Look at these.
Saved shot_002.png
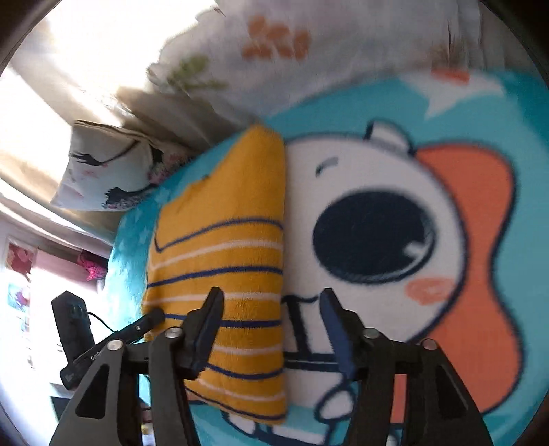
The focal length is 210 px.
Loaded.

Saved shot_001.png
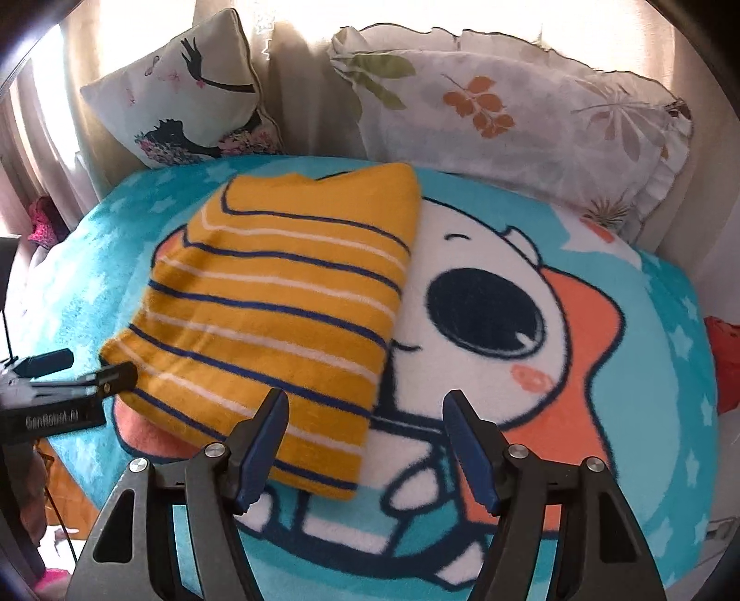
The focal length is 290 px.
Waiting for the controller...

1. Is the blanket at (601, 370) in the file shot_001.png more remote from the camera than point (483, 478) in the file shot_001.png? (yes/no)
yes
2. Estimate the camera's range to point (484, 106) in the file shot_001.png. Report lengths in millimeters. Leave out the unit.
232
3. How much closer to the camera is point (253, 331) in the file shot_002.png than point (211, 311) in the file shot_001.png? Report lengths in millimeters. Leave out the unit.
33
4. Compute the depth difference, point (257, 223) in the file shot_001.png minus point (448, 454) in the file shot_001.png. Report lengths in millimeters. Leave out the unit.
41
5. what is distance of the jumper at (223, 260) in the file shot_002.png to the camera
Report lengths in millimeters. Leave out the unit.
175
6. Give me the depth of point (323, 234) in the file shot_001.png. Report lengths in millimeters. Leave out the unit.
208
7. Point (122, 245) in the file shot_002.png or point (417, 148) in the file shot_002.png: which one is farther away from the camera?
point (122, 245) in the file shot_002.png
